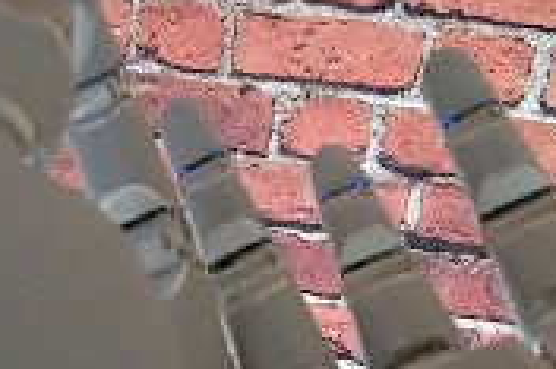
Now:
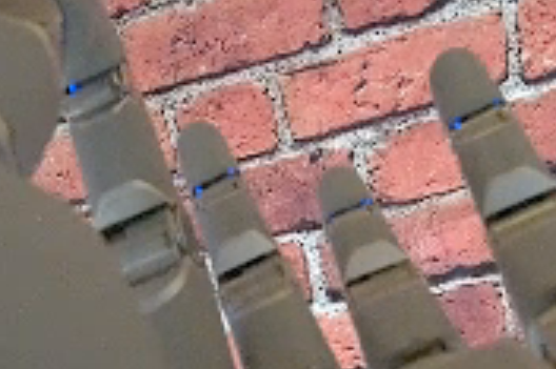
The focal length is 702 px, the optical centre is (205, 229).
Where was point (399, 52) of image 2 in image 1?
[339, 32]
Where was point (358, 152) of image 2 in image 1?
[280, 101]
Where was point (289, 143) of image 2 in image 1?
[227, 71]
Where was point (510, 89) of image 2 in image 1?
[410, 98]
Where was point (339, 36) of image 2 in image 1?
out of view
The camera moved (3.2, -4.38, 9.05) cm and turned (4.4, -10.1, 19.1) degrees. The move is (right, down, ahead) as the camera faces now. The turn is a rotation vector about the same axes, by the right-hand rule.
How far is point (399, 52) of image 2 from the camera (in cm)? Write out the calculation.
Same point in image 1: (339, 32)
Lens distortion: small, but non-square pixels can throw off triangulation
Depth ≈ 56.9 cm
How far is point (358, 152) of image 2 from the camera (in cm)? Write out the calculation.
Same point in image 1: (280, 101)
Lens distortion: small, but non-square pixels can throw off triangulation
Depth ≈ 59.5 cm
